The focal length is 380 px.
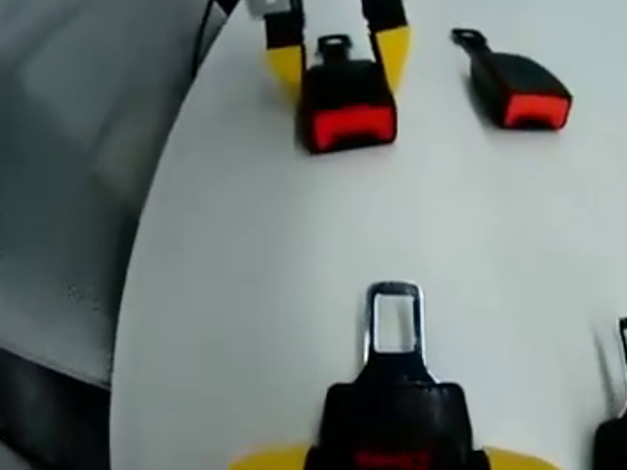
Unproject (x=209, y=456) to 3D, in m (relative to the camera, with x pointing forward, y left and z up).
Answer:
(0.123, 0.044, -0.082)

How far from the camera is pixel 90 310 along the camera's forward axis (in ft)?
0.586

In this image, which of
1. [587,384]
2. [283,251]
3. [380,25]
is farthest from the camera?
[380,25]

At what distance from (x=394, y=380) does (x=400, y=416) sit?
17mm

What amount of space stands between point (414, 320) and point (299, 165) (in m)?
0.107

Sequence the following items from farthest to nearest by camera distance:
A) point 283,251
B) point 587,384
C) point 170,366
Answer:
point 283,251 > point 170,366 > point 587,384

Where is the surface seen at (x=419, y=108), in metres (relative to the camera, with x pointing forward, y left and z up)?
(0.222, -0.064, 0.082)

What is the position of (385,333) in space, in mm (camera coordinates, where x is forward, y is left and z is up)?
(141, -28, -38)

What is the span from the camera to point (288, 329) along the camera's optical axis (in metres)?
0.149

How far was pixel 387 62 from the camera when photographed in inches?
8.16

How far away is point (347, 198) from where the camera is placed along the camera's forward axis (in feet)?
0.606

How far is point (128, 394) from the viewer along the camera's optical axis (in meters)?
0.143

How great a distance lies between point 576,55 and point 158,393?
410mm

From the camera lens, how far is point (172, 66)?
1.045 feet

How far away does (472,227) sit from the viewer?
163mm

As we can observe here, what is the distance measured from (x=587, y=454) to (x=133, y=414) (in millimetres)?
188

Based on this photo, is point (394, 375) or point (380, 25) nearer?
point (394, 375)

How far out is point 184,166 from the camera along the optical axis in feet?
0.732

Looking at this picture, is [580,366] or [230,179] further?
[230,179]

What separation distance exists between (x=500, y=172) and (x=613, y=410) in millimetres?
133

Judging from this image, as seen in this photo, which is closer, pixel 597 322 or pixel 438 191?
pixel 597 322

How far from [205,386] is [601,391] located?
163 millimetres

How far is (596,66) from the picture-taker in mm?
251
